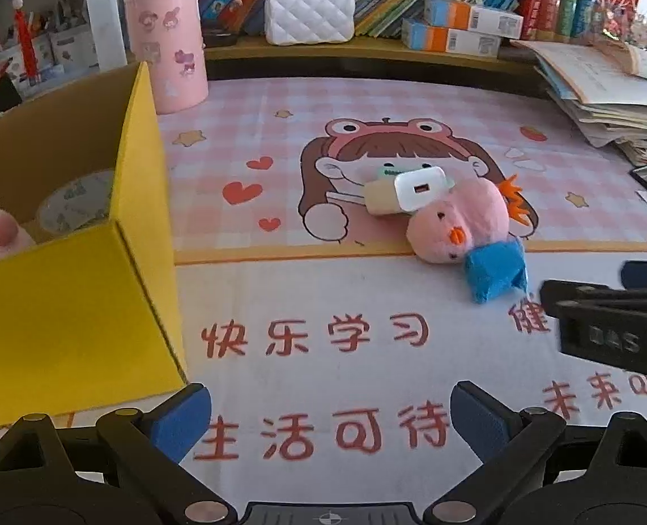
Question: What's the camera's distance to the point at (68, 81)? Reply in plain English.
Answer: Its depth is about 23.9 inches.

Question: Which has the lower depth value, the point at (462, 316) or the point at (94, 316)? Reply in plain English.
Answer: The closer one is the point at (94, 316).

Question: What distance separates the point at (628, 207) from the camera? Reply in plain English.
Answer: It's 14.5 inches away.

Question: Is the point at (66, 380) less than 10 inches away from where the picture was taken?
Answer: Yes.

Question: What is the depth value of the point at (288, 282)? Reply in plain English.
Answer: Maybe 11.0 inches.

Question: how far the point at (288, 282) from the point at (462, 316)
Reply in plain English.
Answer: Estimated: 4.6 inches.

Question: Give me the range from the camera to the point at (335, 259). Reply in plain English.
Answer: Roughly 11.7 inches.

